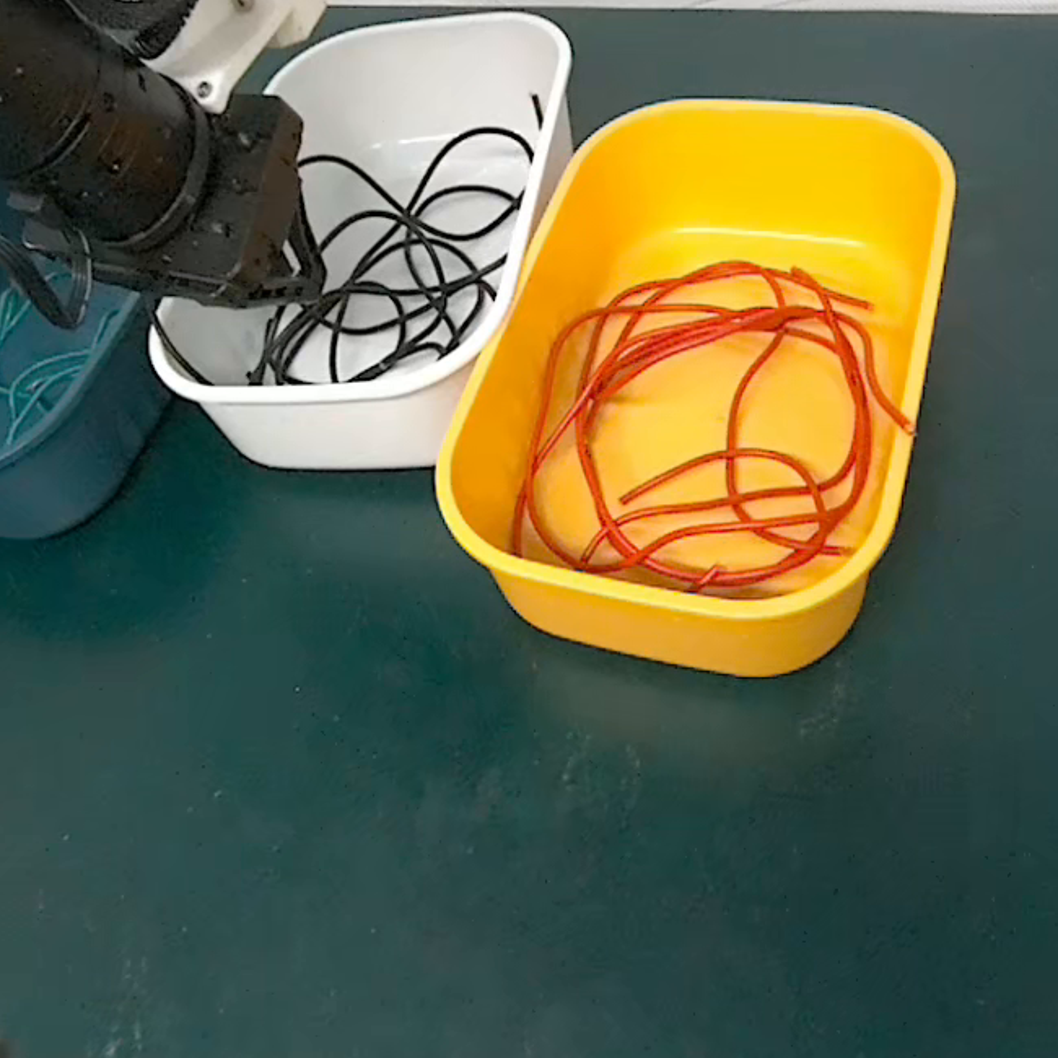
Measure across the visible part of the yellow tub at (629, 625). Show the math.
Actual size ≈ 16.7 cm
Opposite edges: (501, 326), (921, 420)
Apparent size = √((921 - 501)² + (420 - 326)²) = 430 px
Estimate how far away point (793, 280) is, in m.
0.500
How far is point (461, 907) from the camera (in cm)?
37.1
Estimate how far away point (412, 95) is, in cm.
59.8
